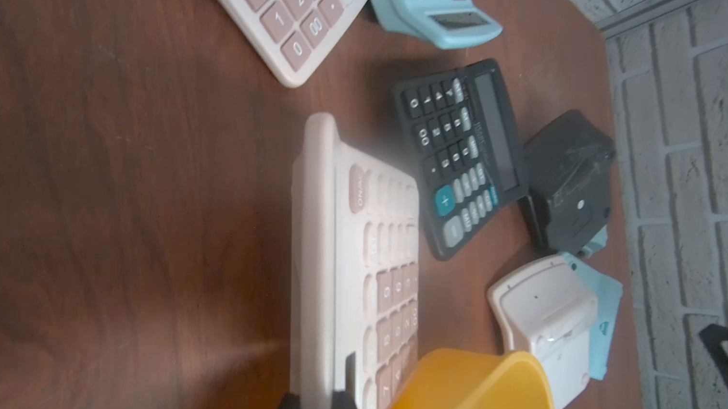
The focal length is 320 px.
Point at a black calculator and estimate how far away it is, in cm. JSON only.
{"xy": [455, 113], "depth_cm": 25.2}
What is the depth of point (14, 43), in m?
0.128
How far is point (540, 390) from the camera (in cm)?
22.8
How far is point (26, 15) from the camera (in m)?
0.131
